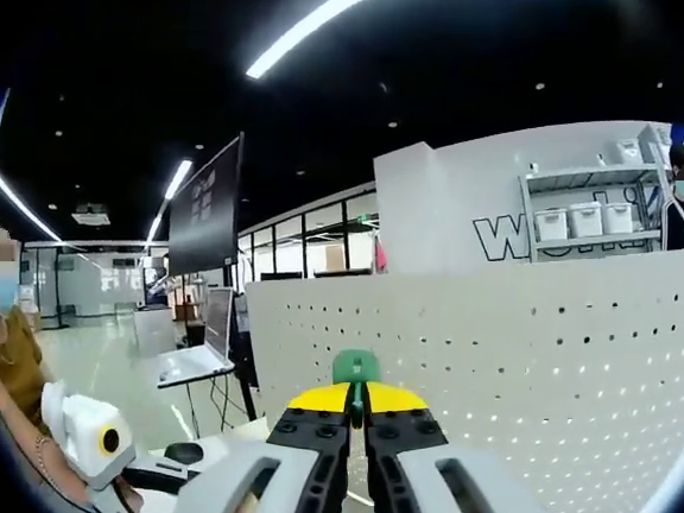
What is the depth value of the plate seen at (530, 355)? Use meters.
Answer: 0.152 m
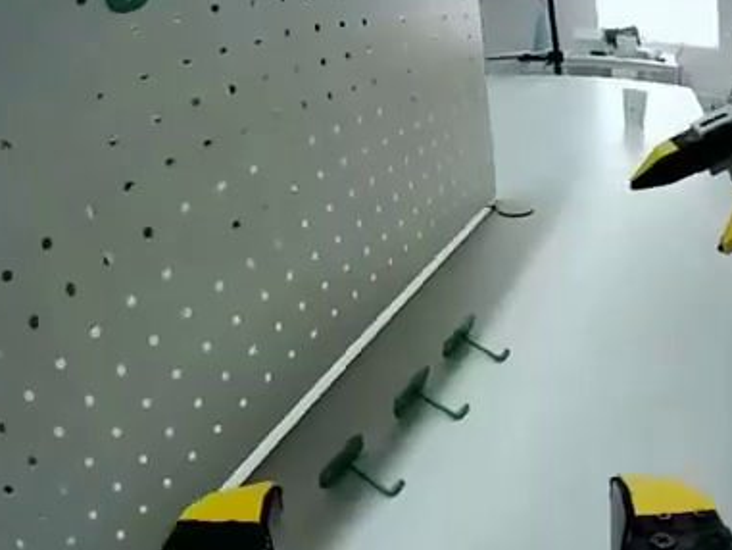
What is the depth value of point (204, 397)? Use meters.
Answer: 0.234 m
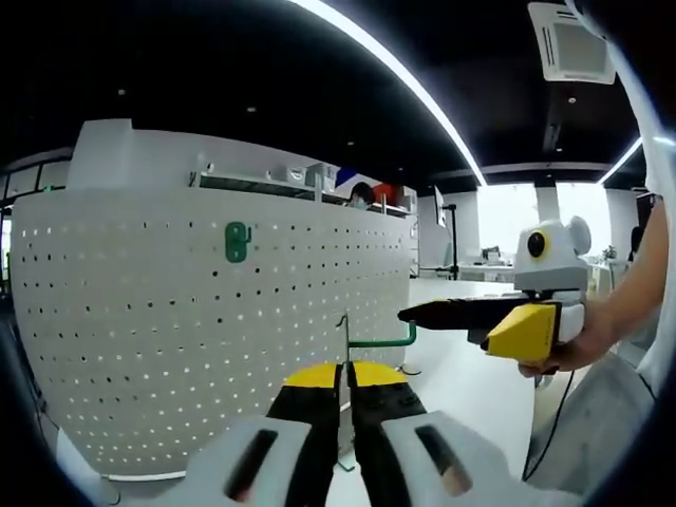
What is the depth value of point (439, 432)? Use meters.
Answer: 0.046 m
